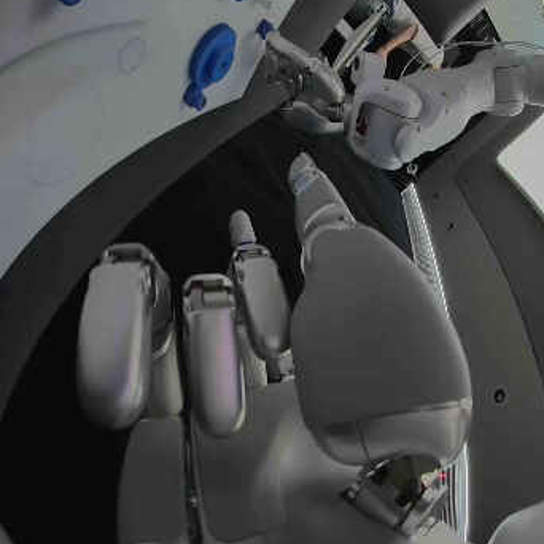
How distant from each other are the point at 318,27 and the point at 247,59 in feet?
0.985

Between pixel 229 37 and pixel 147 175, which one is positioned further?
pixel 147 175

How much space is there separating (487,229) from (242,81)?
2339 mm

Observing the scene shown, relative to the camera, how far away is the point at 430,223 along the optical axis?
2014 mm

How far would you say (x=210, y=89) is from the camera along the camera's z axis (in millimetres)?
232

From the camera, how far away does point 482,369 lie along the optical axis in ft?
3.417

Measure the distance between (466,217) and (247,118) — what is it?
93.63 inches

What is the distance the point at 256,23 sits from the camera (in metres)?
0.194

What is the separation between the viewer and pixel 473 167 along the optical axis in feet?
5.592

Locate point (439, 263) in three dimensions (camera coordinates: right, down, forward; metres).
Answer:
(1.674, -0.050, 1.734)

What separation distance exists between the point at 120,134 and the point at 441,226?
264.8 cm

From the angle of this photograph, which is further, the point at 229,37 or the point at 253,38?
the point at 253,38

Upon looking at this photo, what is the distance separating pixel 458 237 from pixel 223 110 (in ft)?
7.713

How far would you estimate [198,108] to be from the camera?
0.202 m

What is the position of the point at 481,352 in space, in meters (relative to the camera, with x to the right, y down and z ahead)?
(1.567, 0.532, 1.100)

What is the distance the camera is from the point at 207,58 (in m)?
0.161

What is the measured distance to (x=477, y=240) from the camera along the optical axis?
4.675 ft

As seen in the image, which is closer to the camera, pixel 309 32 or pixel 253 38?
pixel 253 38

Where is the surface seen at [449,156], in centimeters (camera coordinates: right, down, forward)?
(236.4, -123.7, 208.1)

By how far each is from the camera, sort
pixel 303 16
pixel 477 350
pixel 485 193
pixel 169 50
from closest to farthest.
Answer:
pixel 169 50 → pixel 303 16 → pixel 477 350 → pixel 485 193

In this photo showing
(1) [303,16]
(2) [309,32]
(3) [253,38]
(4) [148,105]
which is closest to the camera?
(4) [148,105]

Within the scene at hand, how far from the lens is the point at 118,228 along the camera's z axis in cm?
25.2

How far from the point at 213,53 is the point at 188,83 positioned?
40 millimetres
